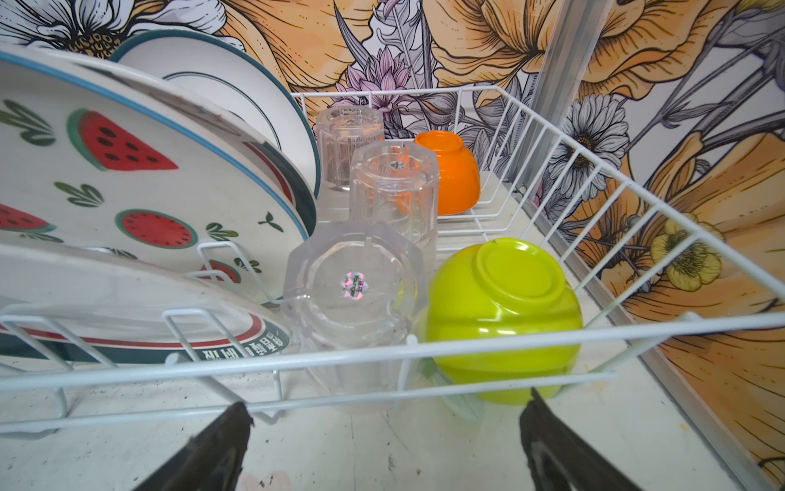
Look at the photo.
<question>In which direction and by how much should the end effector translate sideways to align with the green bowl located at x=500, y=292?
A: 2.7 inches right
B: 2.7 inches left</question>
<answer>A</answer>
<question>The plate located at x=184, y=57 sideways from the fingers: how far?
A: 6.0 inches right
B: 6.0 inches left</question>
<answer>B</answer>
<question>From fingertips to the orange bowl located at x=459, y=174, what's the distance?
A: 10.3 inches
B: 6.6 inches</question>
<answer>A</answer>
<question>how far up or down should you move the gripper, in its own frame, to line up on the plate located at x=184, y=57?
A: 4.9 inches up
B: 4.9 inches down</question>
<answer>A</answer>
